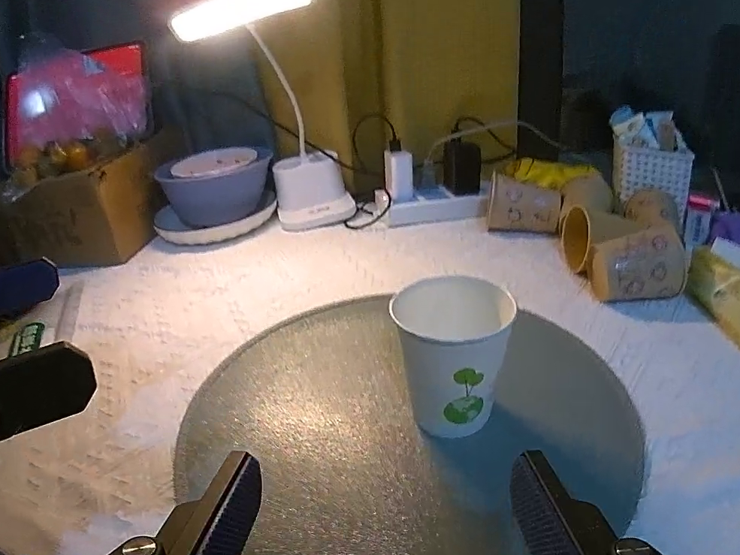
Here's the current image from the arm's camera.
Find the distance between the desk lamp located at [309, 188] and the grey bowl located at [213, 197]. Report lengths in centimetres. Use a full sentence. The distance of the desk lamp located at [309, 188] from the grey bowl located at [213, 197] is about 13.1 cm.
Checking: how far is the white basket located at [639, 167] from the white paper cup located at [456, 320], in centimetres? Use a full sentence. The 3D distance between the white basket located at [639, 167] and the white paper cup located at [456, 320] comes to 38.1 cm.
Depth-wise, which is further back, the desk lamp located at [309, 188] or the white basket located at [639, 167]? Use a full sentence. From the camera's viewpoint, the farther of the desk lamp located at [309, 188] and the white basket located at [639, 167] is the desk lamp.
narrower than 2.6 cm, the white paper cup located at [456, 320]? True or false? False.
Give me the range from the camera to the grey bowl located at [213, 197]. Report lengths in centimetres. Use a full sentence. The grey bowl located at [213, 197] sits 53.3 cm from the camera.
